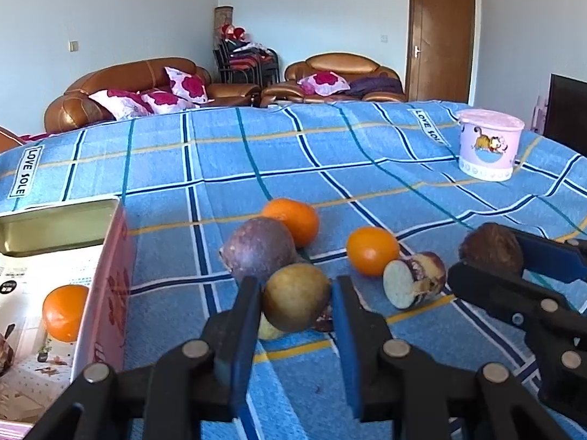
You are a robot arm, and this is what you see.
Question: From the camera, how far is the pink tin near (x=489, y=134)?
A: 2178 mm B: 372 mm C: 1208 mm D: 670 mm
Answer: B

Question: What distance is there between the small tan round fruit near (x=298, y=290) and the pink tin near (x=489, y=134)?
A: 227 mm B: 381 mm
Answer: B

Question: How wide does the hand have to open to take the small tan round fruit near (x=298, y=290)?
A: 42 mm B: 23 mm C: 12 mm
Answer: B

